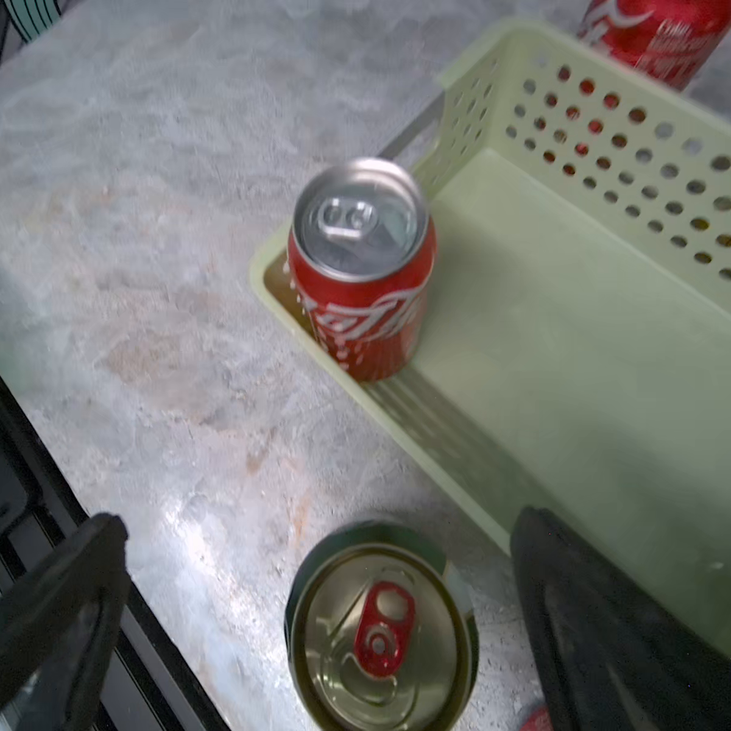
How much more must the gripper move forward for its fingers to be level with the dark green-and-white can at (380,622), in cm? about 3.6 centimetres
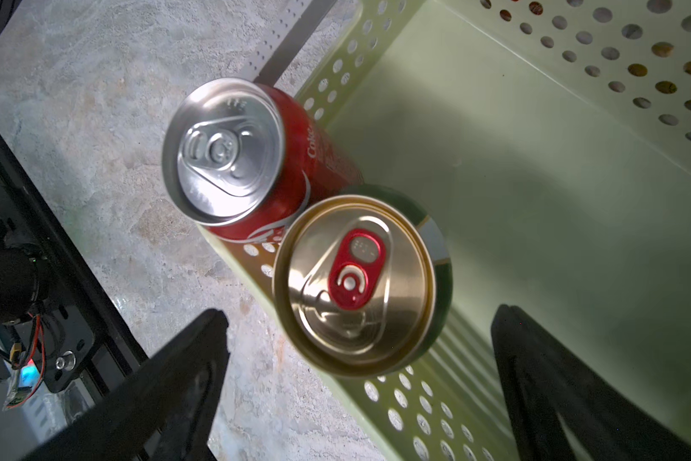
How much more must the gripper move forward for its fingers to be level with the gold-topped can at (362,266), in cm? about 0.9 centimetres
